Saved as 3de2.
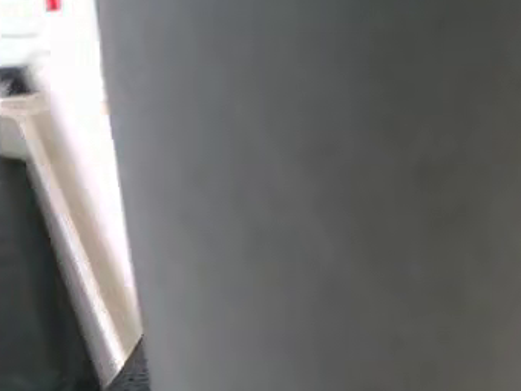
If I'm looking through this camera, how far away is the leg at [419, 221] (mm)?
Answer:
about 45 millimetres
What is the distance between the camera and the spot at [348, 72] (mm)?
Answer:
about 44 millimetres
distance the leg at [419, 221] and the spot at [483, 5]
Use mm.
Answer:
about 15 millimetres
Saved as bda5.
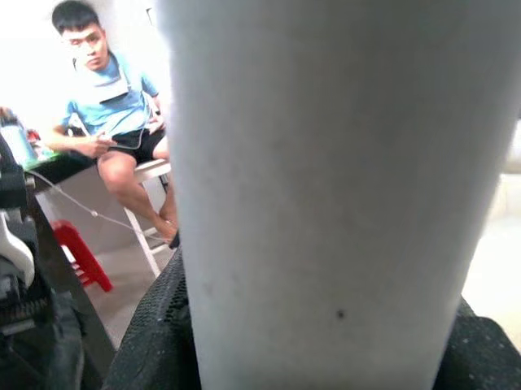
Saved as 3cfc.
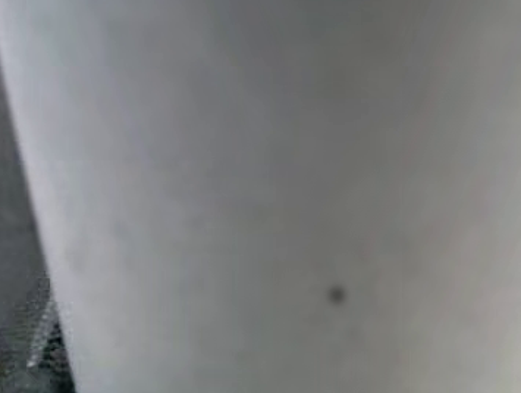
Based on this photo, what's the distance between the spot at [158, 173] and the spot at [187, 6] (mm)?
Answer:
about 15 millimetres
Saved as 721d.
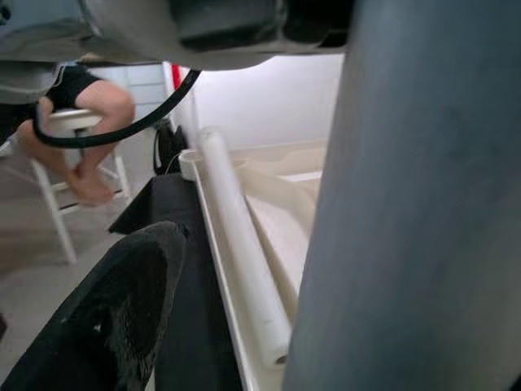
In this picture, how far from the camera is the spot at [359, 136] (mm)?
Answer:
about 81 millimetres
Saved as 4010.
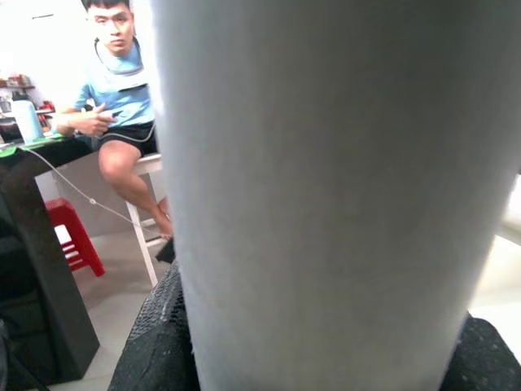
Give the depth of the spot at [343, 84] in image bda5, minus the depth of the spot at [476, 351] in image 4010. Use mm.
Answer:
-21 millimetres
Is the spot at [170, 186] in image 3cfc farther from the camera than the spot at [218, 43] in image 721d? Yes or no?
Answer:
no
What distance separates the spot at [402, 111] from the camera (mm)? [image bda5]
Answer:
about 43 millimetres
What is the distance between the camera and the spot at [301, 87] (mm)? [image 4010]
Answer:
about 45 millimetres
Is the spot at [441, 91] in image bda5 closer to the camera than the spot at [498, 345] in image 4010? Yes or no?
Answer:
yes
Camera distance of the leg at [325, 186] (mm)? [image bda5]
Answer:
about 46 millimetres
